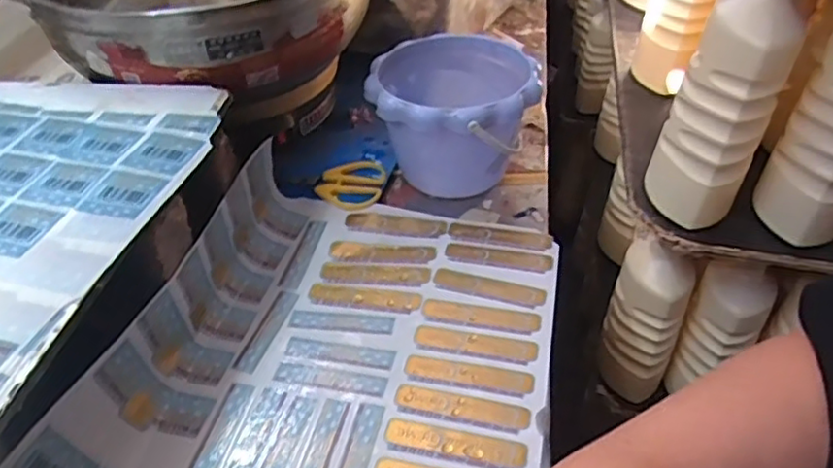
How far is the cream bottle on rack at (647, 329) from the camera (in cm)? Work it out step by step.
Opposite edges: (667, 248), (620, 397)
Physical span ≈ 17.2 cm
Span in pixels = √((667 − 620)² + (397 − 248)²) = 156 px
Focal length ≈ 650 px
Depth = focal length × physical span ÷ span in pixels = 650 × 17.2 ÷ 156 = 71.7 cm
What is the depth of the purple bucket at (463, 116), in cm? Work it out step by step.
Opposite edges: (364, 95), (542, 95)
Physical span ≈ 17.1 cm
Span in pixels = 542 − 364 = 178 px
Depth = focal length × physical span ÷ span in pixels = 650 × 17.1 ÷ 178 = 62.4 cm
